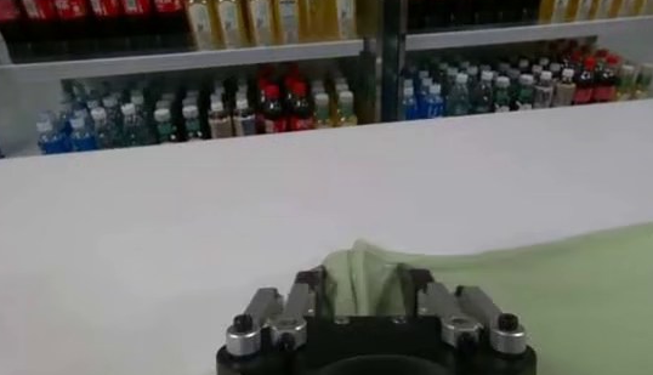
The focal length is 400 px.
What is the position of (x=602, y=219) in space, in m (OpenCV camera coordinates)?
(0.196, 0.022, 0.277)

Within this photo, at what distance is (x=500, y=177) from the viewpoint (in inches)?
12.85

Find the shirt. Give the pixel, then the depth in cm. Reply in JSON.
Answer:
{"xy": [581, 294], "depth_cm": 22.3}

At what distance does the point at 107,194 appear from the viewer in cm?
32.4

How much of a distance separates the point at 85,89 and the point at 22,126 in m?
0.201

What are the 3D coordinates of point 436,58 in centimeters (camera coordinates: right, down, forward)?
(36.9, -43.1, 132.7)

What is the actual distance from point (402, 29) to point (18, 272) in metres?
0.923

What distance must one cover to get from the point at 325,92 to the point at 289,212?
37.54 inches

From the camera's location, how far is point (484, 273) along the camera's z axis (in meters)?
0.239

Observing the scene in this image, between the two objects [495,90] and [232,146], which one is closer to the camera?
[232,146]

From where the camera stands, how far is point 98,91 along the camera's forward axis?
1.211m

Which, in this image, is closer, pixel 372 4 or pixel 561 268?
pixel 561 268

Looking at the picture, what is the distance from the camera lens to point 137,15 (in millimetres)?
953

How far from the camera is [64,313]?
0.227m

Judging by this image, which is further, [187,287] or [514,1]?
[514,1]

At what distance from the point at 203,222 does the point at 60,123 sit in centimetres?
102.1

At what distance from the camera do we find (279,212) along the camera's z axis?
29.8 cm

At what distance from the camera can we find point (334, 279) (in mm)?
256
